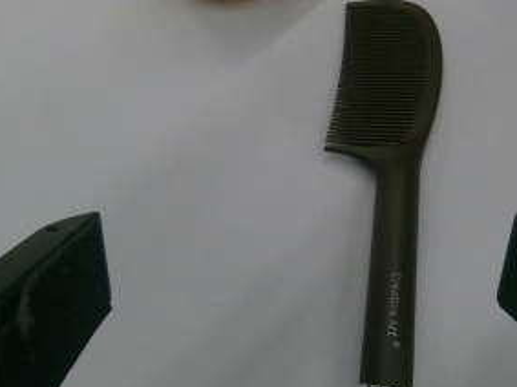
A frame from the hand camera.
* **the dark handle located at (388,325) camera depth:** 15 centimetres
